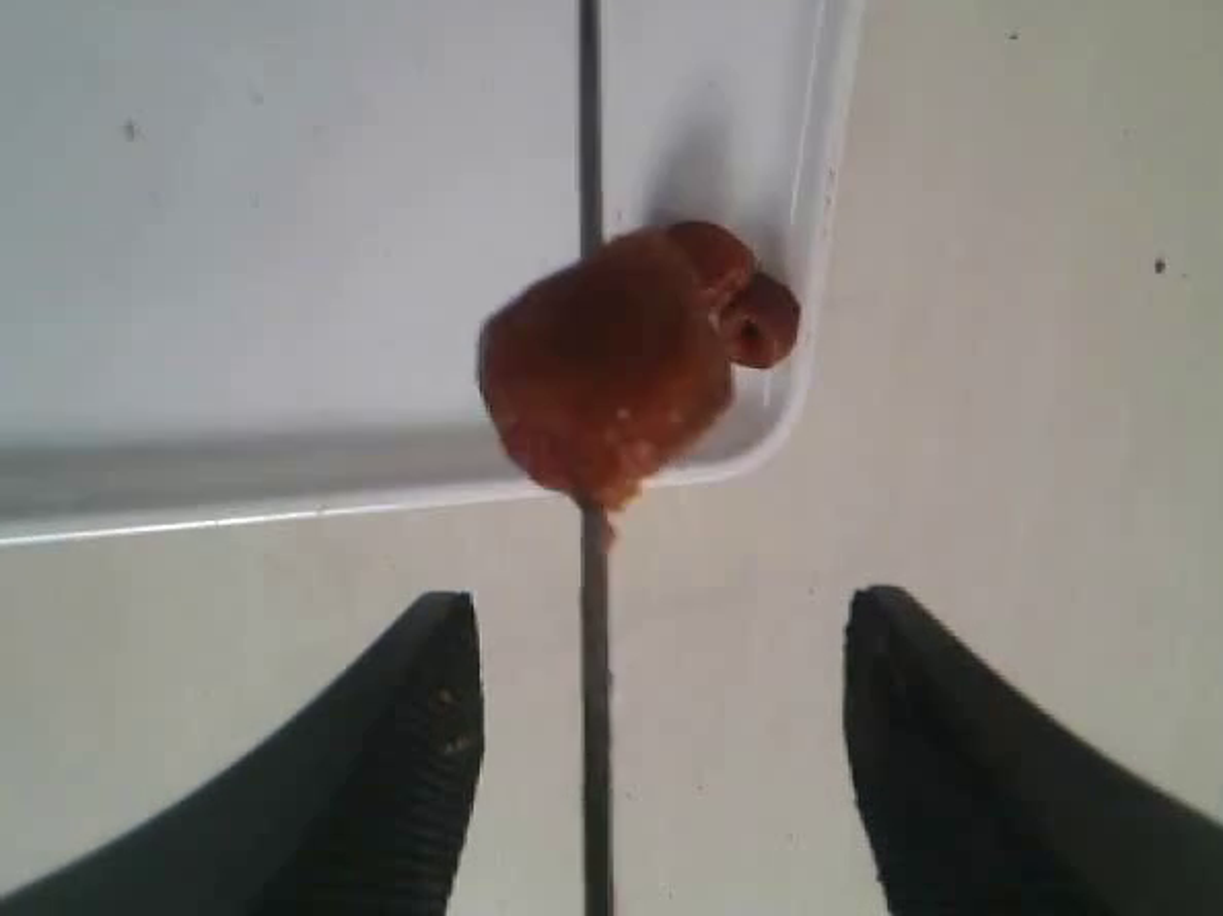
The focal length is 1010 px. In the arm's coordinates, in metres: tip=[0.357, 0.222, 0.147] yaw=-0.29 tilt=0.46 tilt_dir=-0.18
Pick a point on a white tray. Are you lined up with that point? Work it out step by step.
White tray: pixel (291, 155)
Going straight down, the gripper lands at: (376, 340)
Offset right in the image ≈ -0.016 m
Offset up in the image ≈ 0.045 m
Image right, in the arm's axes = (cos(yaw), sin(yaw)) = (cos(-0.29), sin(-0.29)) = (0.958, -0.286)
Image up, in the arm's axes = (-sin(yaw), cos(yaw)) = (0.286, 0.958)
Move = offset right × image right + offset up × image up = -0.016 × (0.958, -0.286) + 0.045 × (0.286, 0.958) = (-0.002, 0.048) m
New position = tip + move = (0.357, 0.222) + (-0.002, 0.048) = (0.355, 0.270) m
Length of the move = √((-0.002)² + 0.048²) = 0.048 m
Lined up (within 0.02 m)? 0.048 ≥ 0.02, so no
